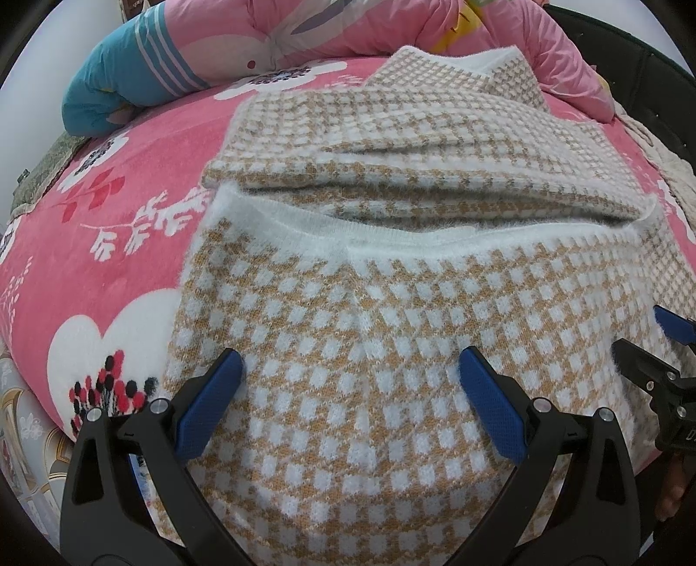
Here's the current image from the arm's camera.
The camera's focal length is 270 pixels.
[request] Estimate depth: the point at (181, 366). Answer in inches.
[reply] 3.6 in
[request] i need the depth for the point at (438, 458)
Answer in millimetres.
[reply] 77 mm
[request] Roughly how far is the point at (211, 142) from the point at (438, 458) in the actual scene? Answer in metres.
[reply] 0.319 m
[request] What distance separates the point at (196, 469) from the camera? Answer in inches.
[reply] 2.8 in
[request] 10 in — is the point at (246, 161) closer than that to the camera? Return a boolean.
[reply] true
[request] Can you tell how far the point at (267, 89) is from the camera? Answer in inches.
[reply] 13.5 in
